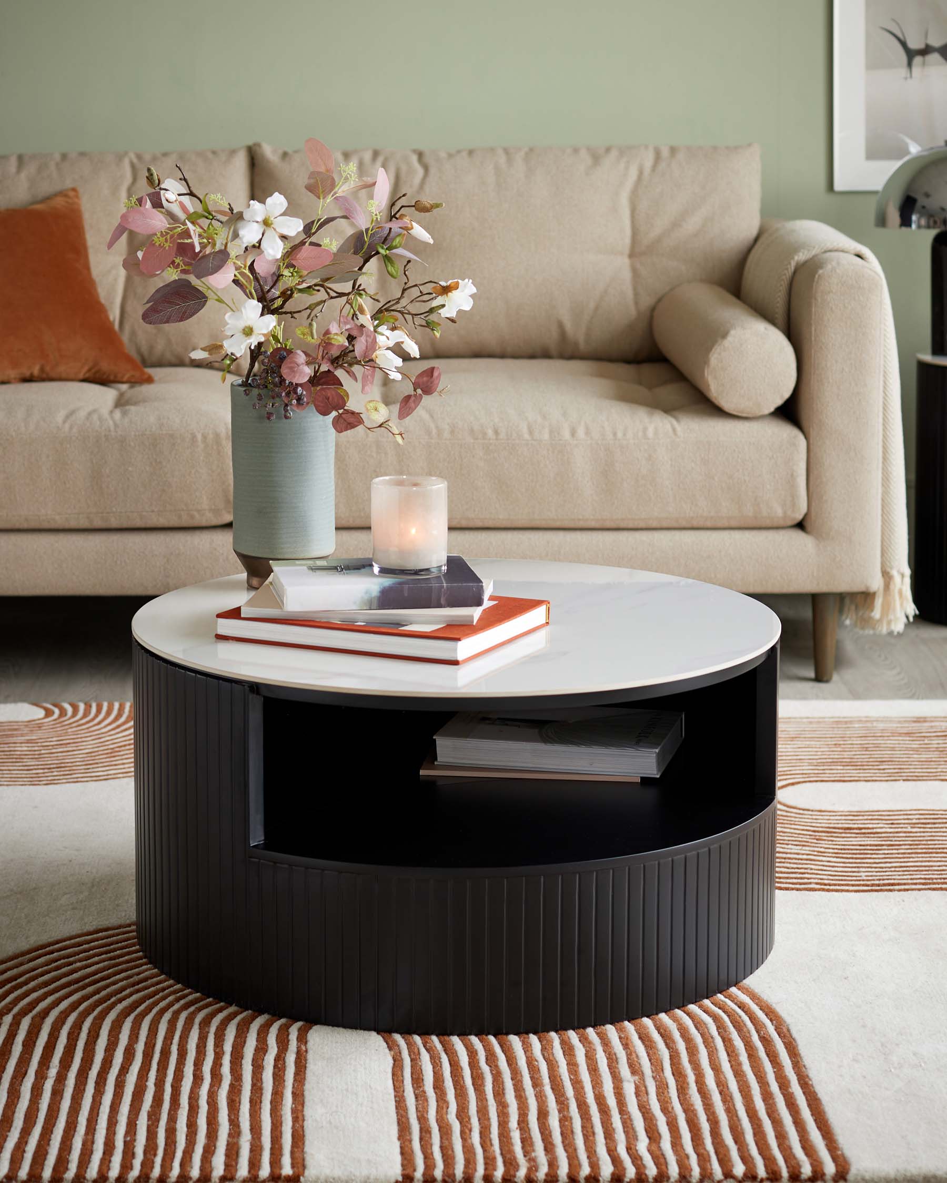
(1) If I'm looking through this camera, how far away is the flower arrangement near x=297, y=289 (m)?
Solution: Looking through the camera, the flower arrangement near x=297, y=289 is about 2.36 m away.
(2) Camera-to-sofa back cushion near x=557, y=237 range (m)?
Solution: The camera is separated from the sofa back cushion near x=557, y=237 by 3.84 m.
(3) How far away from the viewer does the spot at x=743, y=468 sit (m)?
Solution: The spot at x=743, y=468 lies at roughly 3.25 m from the camera.
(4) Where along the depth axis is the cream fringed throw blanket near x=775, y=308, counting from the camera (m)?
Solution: Measured from the camera, the cream fringed throw blanket near x=775, y=308 is 3.42 m away.
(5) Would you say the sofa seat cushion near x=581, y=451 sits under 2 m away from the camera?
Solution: no
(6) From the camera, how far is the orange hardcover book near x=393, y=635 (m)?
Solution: The orange hardcover book near x=393, y=635 has a depth from the camera of 2.19 m.
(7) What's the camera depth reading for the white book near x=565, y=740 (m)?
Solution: From the lens, the white book near x=565, y=740 is about 2.37 m away.
